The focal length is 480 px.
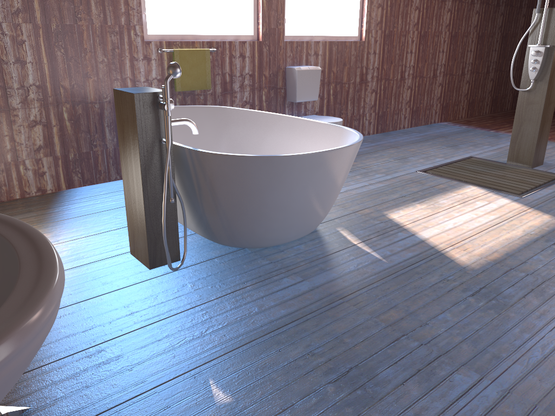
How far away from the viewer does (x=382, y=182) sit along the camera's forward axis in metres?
4.26

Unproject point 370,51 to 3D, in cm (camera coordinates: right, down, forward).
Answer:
(113, -191, 586)

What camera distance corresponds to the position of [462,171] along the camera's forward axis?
15.1ft

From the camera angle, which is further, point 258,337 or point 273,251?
point 273,251

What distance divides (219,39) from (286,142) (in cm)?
161

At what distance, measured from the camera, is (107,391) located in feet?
5.74

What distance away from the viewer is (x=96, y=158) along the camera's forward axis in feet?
13.4

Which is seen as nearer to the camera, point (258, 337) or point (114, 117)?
point (258, 337)

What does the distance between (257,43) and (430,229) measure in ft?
8.80

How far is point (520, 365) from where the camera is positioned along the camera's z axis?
1.91 m

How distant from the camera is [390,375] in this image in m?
1.85

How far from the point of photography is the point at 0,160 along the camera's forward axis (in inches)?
143

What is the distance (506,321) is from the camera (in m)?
2.20

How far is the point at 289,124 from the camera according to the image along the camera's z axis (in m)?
3.59

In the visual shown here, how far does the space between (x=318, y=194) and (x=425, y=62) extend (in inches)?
185

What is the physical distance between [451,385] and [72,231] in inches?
97.0

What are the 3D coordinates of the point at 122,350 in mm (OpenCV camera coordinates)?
(-637, 585, 1977)

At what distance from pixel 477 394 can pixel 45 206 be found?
3.16 m

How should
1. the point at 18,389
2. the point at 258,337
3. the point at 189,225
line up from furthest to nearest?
the point at 189,225, the point at 258,337, the point at 18,389

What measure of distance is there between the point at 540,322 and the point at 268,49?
3.69 meters

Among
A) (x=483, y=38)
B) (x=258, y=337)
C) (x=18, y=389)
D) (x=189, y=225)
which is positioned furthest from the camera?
(x=483, y=38)

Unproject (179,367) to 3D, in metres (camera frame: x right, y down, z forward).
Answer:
(-0.38, 0.62, 1.88)

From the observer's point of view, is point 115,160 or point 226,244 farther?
point 115,160
